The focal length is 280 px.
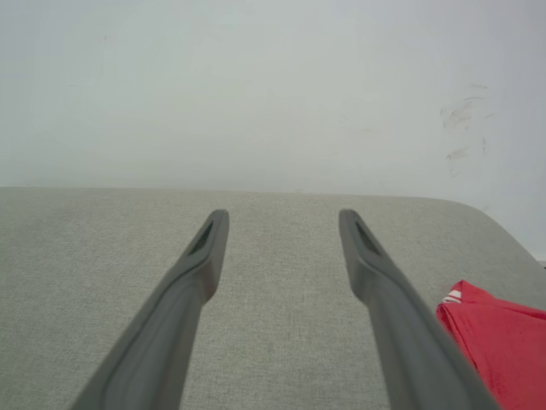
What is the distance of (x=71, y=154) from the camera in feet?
2.267

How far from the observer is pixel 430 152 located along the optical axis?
0.601m

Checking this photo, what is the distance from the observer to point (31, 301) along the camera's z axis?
0.286 metres

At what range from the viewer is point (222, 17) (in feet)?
1.675

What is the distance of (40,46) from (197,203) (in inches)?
19.52

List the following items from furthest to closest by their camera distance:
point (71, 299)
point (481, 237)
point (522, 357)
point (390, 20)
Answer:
point (390, 20) > point (481, 237) > point (71, 299) > point (522, 357)

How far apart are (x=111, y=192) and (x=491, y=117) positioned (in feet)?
2.510

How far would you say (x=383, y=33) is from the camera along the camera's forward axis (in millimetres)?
499

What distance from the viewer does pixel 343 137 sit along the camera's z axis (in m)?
0.604

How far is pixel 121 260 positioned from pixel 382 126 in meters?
0.536

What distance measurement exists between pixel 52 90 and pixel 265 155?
1.625ft

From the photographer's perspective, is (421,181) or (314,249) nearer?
(314,249)

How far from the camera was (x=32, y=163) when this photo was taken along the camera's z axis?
0.721m

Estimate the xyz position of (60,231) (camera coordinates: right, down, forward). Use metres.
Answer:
(-0.297, 0.037, 0.390)

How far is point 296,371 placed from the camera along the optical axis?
22.7 cm

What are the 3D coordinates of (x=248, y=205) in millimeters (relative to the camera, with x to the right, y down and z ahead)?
(-39, 0, 452)

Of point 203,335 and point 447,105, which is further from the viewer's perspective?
point 447,105
